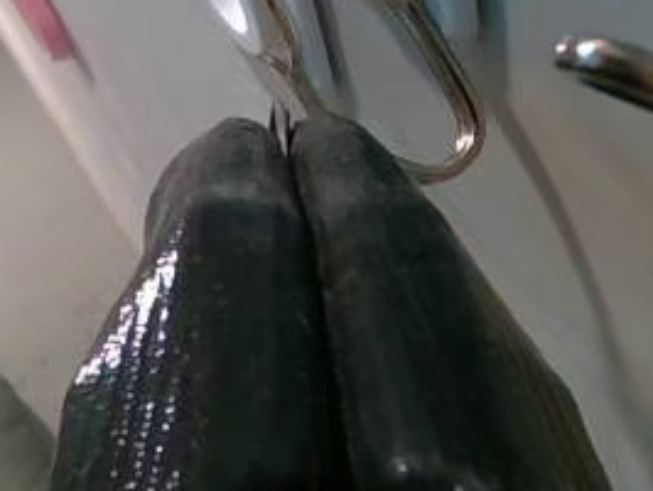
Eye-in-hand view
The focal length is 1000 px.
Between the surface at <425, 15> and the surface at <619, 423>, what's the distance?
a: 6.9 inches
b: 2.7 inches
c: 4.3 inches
b
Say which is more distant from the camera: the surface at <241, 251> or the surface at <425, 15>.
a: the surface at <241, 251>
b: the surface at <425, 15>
b
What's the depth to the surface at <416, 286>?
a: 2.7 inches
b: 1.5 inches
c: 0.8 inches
a
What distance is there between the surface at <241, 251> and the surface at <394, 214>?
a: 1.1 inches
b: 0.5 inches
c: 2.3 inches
b
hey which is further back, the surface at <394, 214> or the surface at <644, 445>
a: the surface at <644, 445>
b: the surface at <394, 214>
a
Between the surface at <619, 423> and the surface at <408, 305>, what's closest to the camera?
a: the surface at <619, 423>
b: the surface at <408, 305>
b
